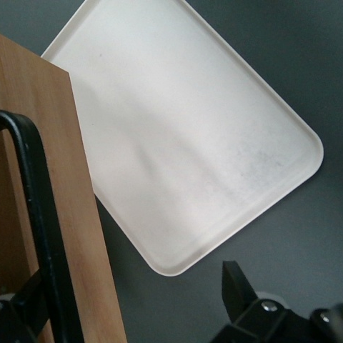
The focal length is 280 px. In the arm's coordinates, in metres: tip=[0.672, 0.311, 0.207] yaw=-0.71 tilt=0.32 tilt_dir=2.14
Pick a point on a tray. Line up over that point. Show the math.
Tray: at (188, 143)
Going straight down, the gripper lands at: (200, 204)
Error right in the image ≈ -0.015 m
Error up in the image ≈ 0.082 m
Image right, in the arm's axes = (cos(yaw), sin(yaw)) = (cos(-0.71), sin(-0.71)) = (0.758, -0.652)
Image up, in the arm's axes = (-sin(yaw), cos(yaw)) = (0.652, 0.758)
Move = error right * image right + error up * image up = -0.015 * (0.758, -0.652) + 0.082 * (0.652, 0.758) = (0.042, 0.072) m
New position = tip + move = (0.672, 0.311) + (0.042, 0.072) = (0.714, 0.383) m
Distance to move = sqrt(0.042^2 + 0.072^2) = 0.083 m
Lined up to begin with (within 0.02 m)? 0.083 >= 0.02, so no
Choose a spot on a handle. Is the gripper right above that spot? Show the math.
Handle: at (38, 200)
Going straight down, the gripper lands at: (200, 204)
Error right in the image ≈ -0.029 m
Error up in the image ≈ 0.042 m
Image right, in the arm's axes = (cos(yaw), sin(yaw)) = (cos(-0.71), sin(-0.71)) = (0.758, -0.652)
Image up, in the arm's axes = (-sin(yaw), cos(yaw)) = (0.652, 0.758)
Move = error right * image right + error up * image up = -0.029 * (0.758, -0.652) + 0.042 * (0.652, 0.758) = (0.005, 0.051) m
New position = tip + move = (0.672, 0.311) + (0.005, 0.051) = (0.677, 0.362) m
Distance to move = sqrt(0.005^2 + 0.051^2) = 0.051 m
Lined up (within 0.02 m)? 0.051 >= 0.02, so no
